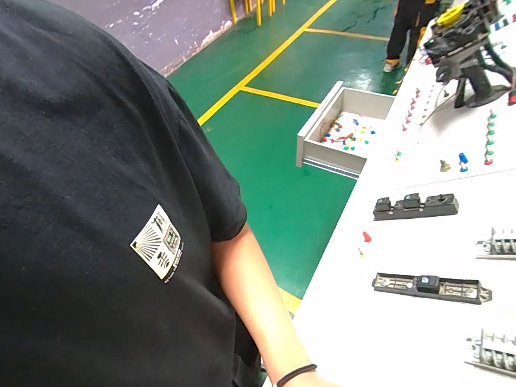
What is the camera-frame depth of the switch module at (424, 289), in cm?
36.5
